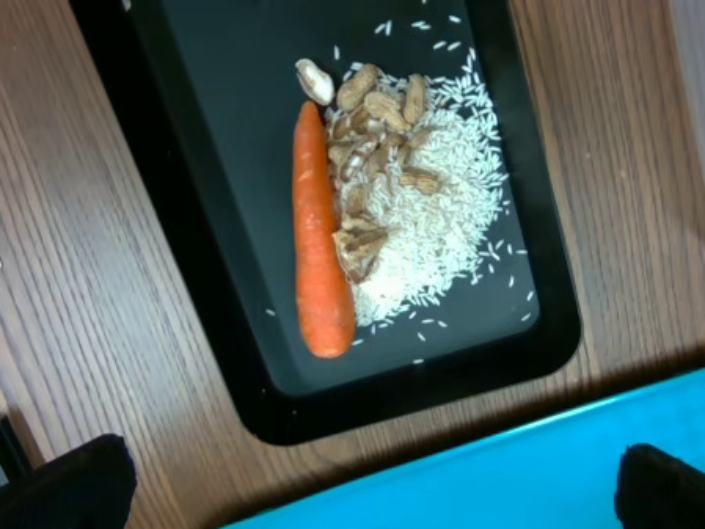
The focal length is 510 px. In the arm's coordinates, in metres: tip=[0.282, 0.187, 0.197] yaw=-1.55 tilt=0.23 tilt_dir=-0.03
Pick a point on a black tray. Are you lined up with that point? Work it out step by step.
Black tray: pixel (195, 57)
Where the gripper would land: (373, 272)
Offset right in the image ≈ -0.094 m
Offset up in the image ≈ 0.111 m
Image right, in the arm's axes = (cos(yaw), sin(yaw)) = (cos(-1.55), sin(-1.55)) = (0.021, -1.000)
Image up, in the arm's axes = (-sin(yaw), cos(yaw)) = (1.000, 0.021)
Move = offset right · image right + offset up · image up = -0.094 · (0.021, -1.000) + 0.111 · (1.000, 0.021) = (0.109, 0.096) m
Goal = tip + move = (0.282, 0.187) + (0.109, 0.096) = (0.391, 0.283) m
Distance to move = √(0.109² + 0.096²) = 0.145 m
Lined up (within 0.02 m)? 0.145 ≥ 0.02, so no
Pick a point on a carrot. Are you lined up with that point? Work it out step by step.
Carrot: pixel (324, 299)
Where the gripper would land: (373, 272)
Offset right in the image ≈ -0.025 m
Offset up in the image ≈ -0.013 m
Image right, in the arm's axes = (cos(yaw), sin(yaw)) = (cos(-1.55), sin(-1.55)) = (0.021, -1.000)
Image up, in the arm's axes = (-sin(yaw), cos(yaw)) = (1.000, 0.021)
Move = offset right · image right + offset up · image up = -0.025 · (0.021, -1.000) + (-0.013) · (1.000, 0.021) = (-0.014, 0.025) m
Goal = tip + move = (0.282, 0.187) + (-0.014, 0.025) = (0.268, 0.212) m
Distance to move = √((-0.014)² + 0.025²) = 0.029 m
Lined up (within 0.02 m)? 0.029 ≥ 0.02, so no
